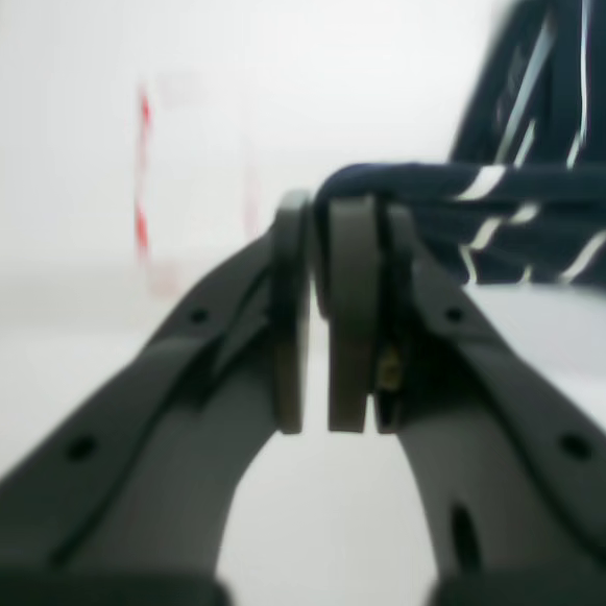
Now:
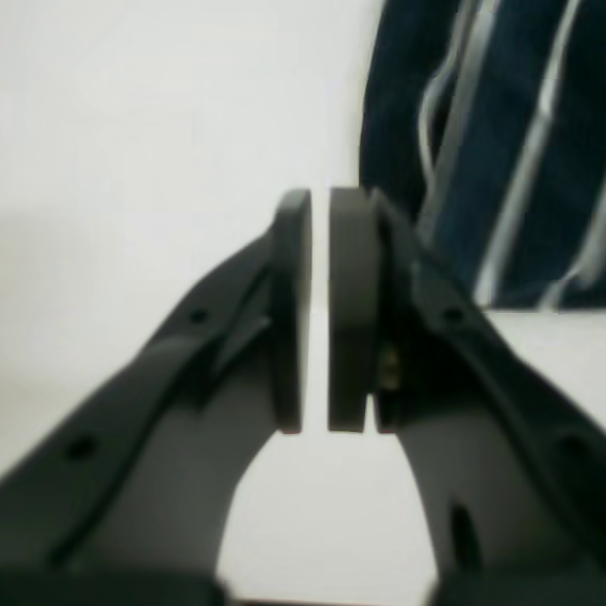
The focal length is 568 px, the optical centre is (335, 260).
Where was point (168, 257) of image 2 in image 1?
out of view
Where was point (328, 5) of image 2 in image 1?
[319, 482]
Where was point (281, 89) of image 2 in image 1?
[285, 540]
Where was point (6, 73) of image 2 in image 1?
hidden
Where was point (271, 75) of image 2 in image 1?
[279, 530]
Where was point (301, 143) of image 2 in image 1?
[299, 584]
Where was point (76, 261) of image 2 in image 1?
out of view
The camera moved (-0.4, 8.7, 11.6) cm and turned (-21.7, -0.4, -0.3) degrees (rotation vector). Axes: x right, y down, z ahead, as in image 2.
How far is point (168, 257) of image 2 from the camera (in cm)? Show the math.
In image 1: out of view, so can't triangulate
Estimated depth ≈ 21.5 cm
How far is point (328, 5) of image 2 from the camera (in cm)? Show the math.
In image 1: (319, 482)
Lens distortion: small
With the camera's turn undone = (319, 482) rotated by (21.7, 0.4, 0.3) degrees = (323, 256)
Shift in y = 256 − 5 = 251 px
Pixels from centre = 256 − 260 = -4 px
Depth = (focal length × move down − pixels from centre × move ahead) ÷ shift = (568 × 8.7 − (-4) × 11.6) ÷ 251 = (4941.6 − (-46.4)) ÷ 251 = 4988 ÷ 251 = 19.9 cm
